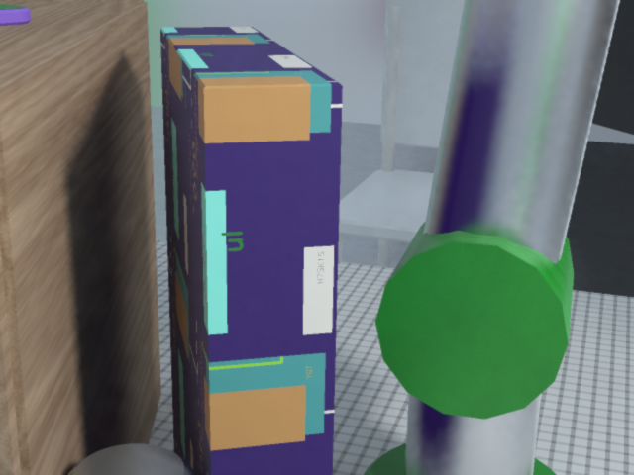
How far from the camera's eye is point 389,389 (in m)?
0.76

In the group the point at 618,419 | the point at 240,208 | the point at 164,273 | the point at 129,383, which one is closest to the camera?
the point at 240,208

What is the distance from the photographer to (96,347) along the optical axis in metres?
0.48

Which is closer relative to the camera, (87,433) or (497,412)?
(87,433)

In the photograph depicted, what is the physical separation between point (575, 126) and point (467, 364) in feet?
0.42

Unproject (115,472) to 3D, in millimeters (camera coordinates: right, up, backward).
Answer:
(-82, -96, -397)

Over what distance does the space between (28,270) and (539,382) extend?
0.26 meters

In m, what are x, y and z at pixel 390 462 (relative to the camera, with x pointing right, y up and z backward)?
(0.045, -0.138, -0.594)

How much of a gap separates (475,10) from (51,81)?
0.20 m

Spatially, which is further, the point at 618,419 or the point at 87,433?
the point at 618,419

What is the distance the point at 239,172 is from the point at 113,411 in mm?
230

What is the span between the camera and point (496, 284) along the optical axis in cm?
47.3

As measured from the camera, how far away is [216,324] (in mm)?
373

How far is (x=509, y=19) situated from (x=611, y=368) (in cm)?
44.0

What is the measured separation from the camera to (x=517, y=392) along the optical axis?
1.597 ft

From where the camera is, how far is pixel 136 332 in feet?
2.02

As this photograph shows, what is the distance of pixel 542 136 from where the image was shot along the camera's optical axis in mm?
464

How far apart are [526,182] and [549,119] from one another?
32 millimetres

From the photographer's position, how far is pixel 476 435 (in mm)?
518

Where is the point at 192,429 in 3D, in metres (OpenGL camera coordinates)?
(-0.060, -0.092, -0.465)

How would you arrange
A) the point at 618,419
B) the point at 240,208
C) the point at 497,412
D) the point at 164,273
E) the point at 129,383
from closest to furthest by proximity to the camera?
the point at 240,208, the point at 497,412, the point at 129,383, the point at 618,419, the point at 164,273

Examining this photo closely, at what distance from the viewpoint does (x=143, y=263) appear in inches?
25.40
